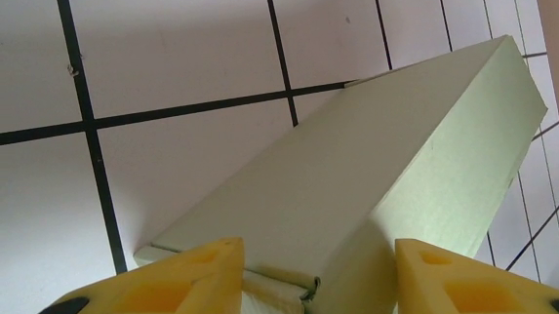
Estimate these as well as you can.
(1) vertical offset, wrist-cam image, gripper line to the paper box near (x=389, y=193)
[cm] Leave out the unit. Positive means down.
Solution: -1.3
(2) Range to the paper box near (x=389, y=193)? [cm] Leave out the unit.
Solution: 9.5
(3) What lateral correction lines the TCP up with the paper box near (x=389, y=193)? [cm] Leave out the unit. Use signs: + is left.
Solution: -1.8
